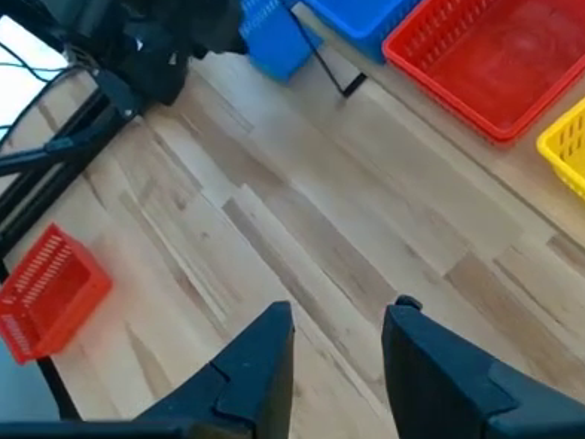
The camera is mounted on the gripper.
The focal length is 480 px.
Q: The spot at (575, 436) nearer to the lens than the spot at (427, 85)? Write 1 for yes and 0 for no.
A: 1
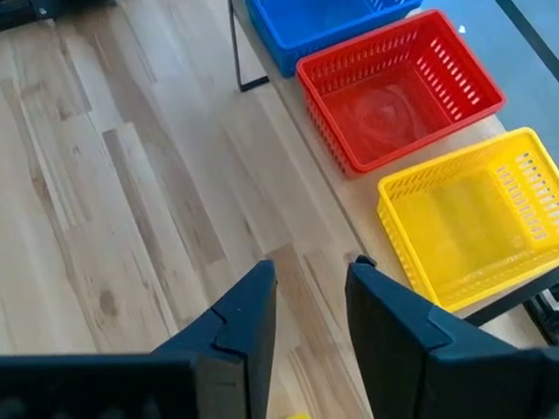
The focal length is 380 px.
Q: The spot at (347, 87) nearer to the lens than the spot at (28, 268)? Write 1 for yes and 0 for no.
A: 1
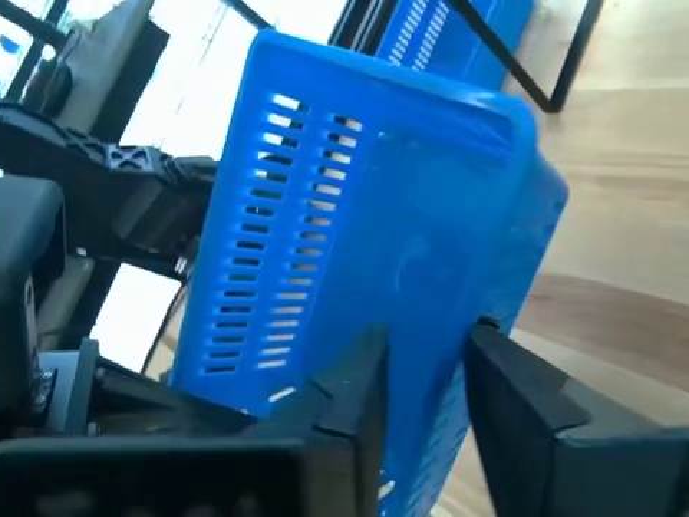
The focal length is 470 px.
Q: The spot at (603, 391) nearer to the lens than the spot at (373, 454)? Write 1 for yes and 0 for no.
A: 0
